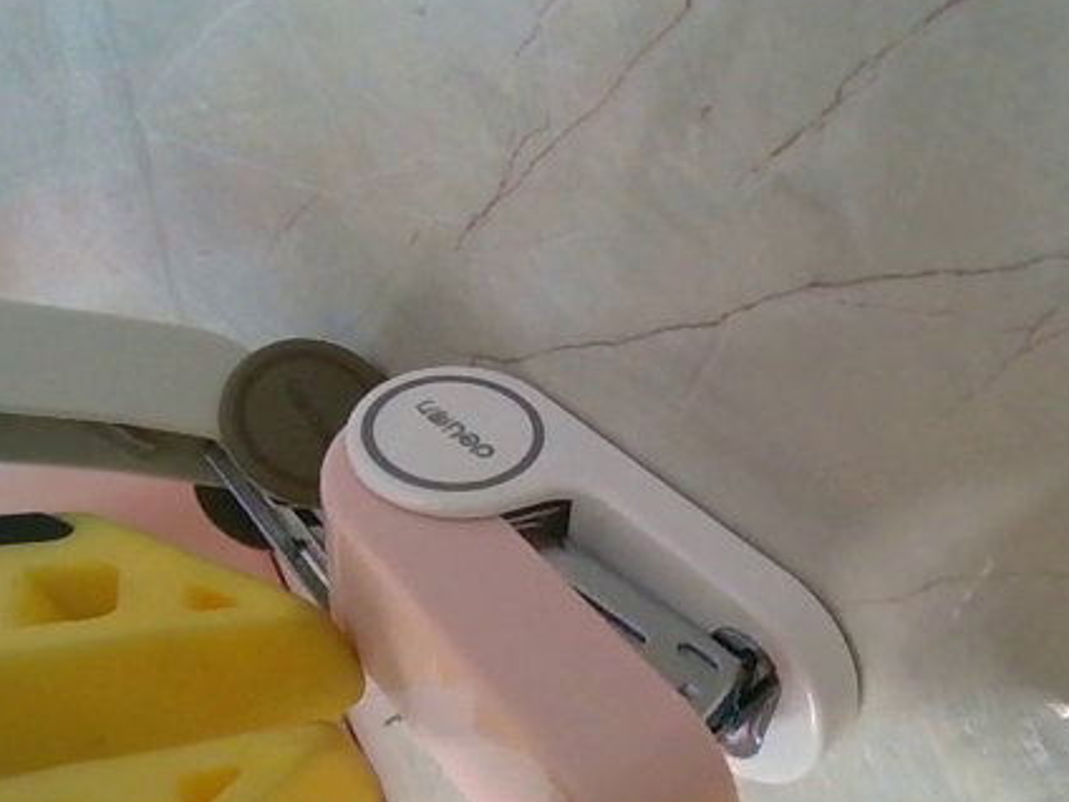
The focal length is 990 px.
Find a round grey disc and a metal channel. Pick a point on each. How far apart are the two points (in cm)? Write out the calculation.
Round grey disc: pixel (291, 417), depth ≈ 13.9 cm
Metal channel: pixel (669, 644), depth ≈ 10.7 cm
Difference across the image ≈ 6.0 cm
Depth difference = 13.9 - 10.7 = 3.2 cm
Total distance = √(difference across the image² + depth difference²) = √(6.0² + 3.2²) = 6.8 cm
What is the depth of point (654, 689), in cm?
9.6
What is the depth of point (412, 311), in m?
0.138
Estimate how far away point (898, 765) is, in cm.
11.0
